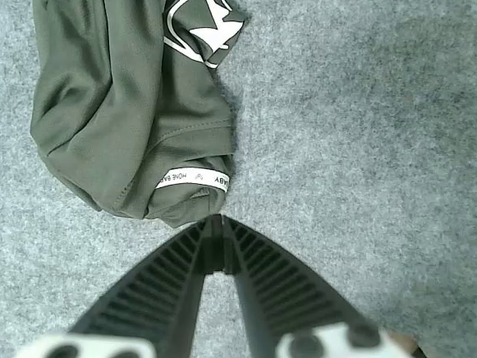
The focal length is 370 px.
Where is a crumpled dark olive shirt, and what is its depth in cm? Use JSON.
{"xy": [123, 87], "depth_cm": 21.2}
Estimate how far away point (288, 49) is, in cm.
23.7
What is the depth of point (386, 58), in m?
0.230
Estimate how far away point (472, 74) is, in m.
0.225
